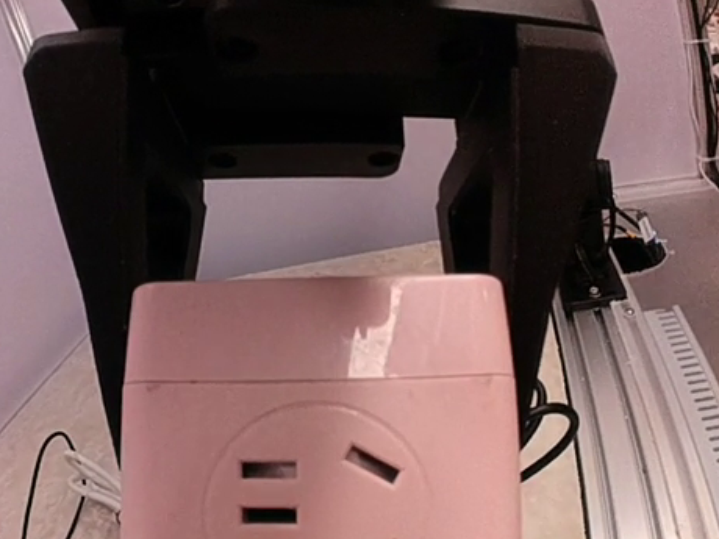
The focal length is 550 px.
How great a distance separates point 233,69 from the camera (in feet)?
0.324

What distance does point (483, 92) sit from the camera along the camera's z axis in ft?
0.343

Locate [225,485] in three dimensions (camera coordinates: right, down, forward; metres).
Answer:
(-0.018, 0.029, 0.068)

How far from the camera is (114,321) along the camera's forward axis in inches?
3.52

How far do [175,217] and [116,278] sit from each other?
32 millimetres

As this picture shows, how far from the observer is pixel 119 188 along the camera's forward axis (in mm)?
87

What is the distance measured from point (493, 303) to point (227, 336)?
0.126 feet

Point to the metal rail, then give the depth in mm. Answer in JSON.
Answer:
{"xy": [655, 481], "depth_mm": 327}

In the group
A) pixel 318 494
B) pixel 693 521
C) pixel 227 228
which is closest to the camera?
pixel 318 494

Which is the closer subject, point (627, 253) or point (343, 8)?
point (343, 8)

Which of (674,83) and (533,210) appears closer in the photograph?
(533,210)

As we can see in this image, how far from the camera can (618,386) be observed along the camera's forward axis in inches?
16.70

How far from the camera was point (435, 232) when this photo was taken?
0.861 metres

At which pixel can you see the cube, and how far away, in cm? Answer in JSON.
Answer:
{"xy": [319, 474], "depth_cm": 6.9}

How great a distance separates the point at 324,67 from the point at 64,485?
56.5 centimetres

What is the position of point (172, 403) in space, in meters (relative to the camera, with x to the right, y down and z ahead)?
(-0.026, 0.018, 0.071)

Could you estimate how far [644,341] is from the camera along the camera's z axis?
459 millimetres

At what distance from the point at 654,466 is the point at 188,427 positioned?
0.376m

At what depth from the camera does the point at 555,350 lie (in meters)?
0.492
